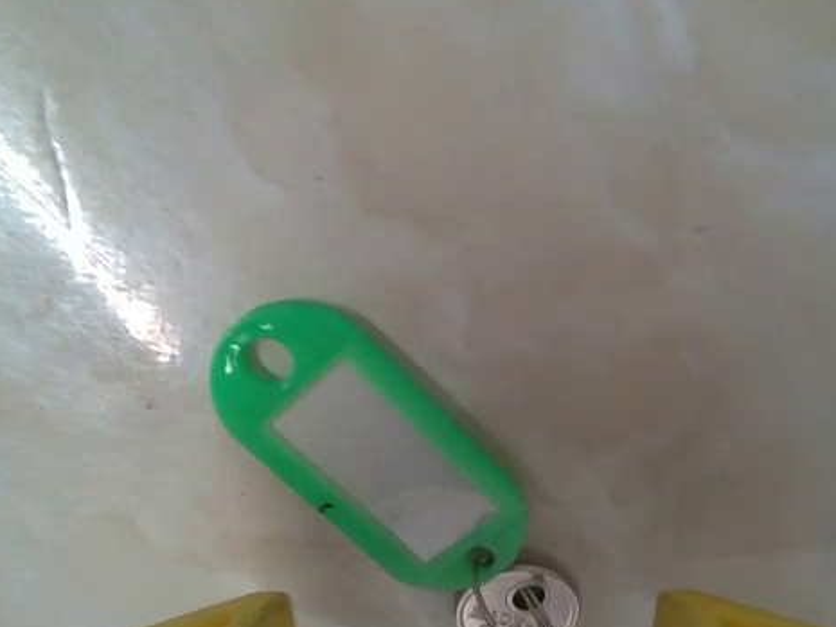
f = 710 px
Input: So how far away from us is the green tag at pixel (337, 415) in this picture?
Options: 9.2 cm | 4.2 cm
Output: 9.2 cm
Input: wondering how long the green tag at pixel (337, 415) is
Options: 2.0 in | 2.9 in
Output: 2.0 in
